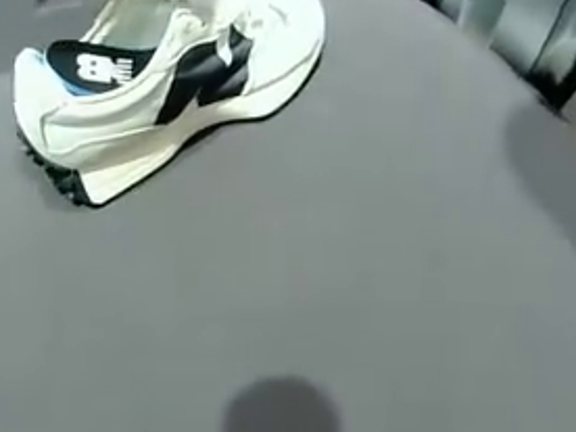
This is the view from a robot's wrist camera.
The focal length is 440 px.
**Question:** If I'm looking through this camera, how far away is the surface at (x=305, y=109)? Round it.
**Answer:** It's 0.38 meters away.

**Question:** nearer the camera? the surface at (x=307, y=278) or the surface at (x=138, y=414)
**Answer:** The surface at (x=138, y=414) is nearer the lens.

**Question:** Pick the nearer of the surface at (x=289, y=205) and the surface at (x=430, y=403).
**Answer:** Going with the surface at (x=430, y=403).

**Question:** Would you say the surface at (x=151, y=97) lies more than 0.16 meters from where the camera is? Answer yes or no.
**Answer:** yes

